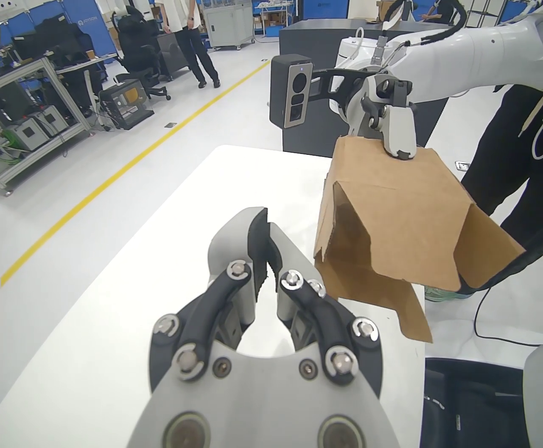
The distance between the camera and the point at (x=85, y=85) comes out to 7 feet.
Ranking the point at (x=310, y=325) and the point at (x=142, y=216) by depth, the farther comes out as the point at (x=142, y=216).
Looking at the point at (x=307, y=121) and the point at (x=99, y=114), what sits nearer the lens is the point at (x=307, y=121).
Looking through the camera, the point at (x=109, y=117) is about 8 feet away.
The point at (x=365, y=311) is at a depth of 1 foot.
